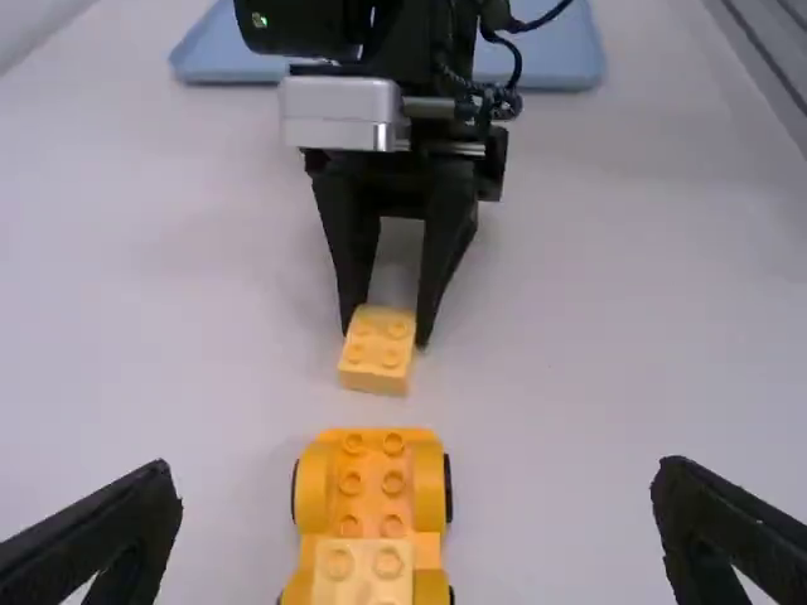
Do I correct left or right to get aligned with the small yellow block at <380, 340>? left
Along the gripper's pointing direction, would the small yellow block at <380, 340> lie beyond a 0.07 meters advance? (yes/no) Yes
